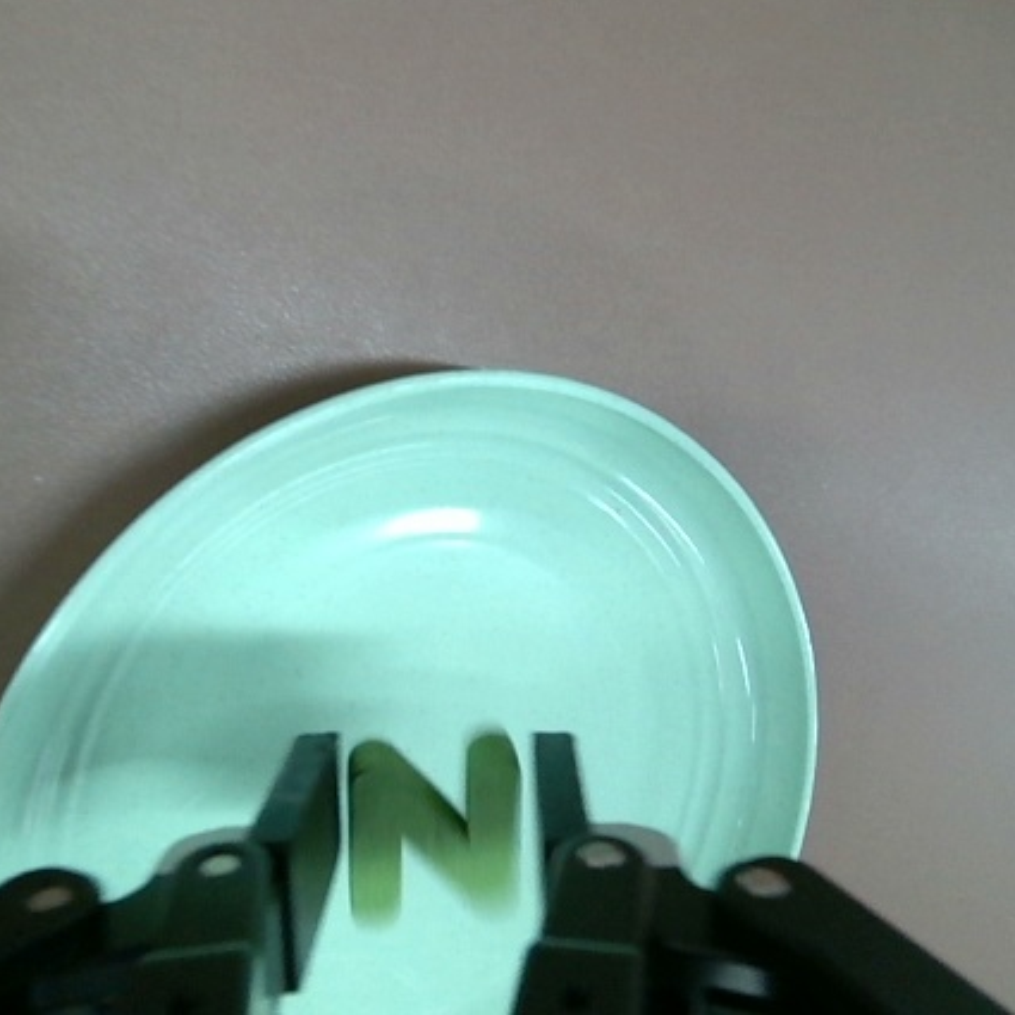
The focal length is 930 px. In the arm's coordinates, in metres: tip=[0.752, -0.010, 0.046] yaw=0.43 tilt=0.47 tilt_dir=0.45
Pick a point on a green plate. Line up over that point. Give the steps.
Green plate: pixel (443, 514)
Going straight down, the gripper lands at: (434, 782)
Gap right in the image ≈ 0.020 m
Gap up in the image ≈ 0.040 m
Image right, in the arm's axes = (cos(yaw), sin(yaw)) = (cos(0.43), sin(0.43)) = (0.909, 0.417)
Image up, in the arm's axes = (-sin(yaw), cos(yaw)) = (-0.417, 0.909)
Move = gap right × image right + gap up × image up = 0.020 × (0.909, 0.417) + 0.040 × (-0.417, 0.909) = (0.002, 0.045) m
Target = tip + move = (0.752, -0.010) + (0.002, 0.045) = (0.754, 0.035) m
Distance to move = √(0.002² + 0.045²) = 0.045 m
Lined up before the move (within 0.02 m)? 0.045 ≥ 0.02, so no
